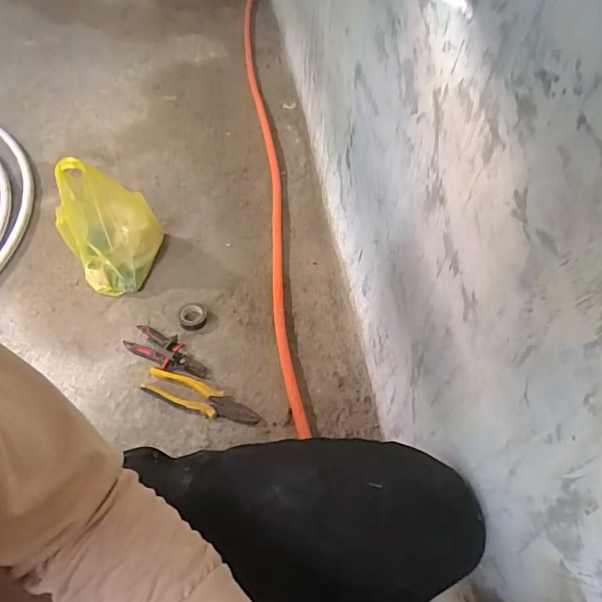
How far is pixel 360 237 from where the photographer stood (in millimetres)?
818

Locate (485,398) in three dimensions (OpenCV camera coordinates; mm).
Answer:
(175, 93, 427)

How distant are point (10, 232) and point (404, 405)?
0.97 meters

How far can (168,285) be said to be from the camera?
1.00 metres

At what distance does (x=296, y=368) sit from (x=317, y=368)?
0.04 meters

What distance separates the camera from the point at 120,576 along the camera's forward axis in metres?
0.28

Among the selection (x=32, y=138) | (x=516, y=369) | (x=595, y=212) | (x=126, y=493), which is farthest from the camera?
(x=32, y=138)

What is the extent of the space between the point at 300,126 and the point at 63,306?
796 mm

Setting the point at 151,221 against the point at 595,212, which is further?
the point at 151,221

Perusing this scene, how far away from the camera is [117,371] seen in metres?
0.86

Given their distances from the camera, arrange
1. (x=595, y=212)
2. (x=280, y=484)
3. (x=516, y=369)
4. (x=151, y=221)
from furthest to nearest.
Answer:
(x=151, y=221), (x=280, y=484), (x=516, y=369), (x=595, y=212)

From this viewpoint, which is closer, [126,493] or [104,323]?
[126,493]

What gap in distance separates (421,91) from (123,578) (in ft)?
1.74

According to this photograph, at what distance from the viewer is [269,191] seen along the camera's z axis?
3.686 ft

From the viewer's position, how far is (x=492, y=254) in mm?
390

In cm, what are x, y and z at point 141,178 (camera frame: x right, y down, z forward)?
(-41.2, -31.7, 119.1)

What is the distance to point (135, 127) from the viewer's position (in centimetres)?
139.8

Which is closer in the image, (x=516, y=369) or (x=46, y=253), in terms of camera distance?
(x=516, y=369)

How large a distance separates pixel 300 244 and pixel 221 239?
186 mm

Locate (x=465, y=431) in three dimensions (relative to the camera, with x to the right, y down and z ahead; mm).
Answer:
(171, 136, 469)

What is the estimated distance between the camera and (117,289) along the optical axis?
0.96 meters

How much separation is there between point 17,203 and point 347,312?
2.715ft

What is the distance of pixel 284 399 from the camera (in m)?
0.84
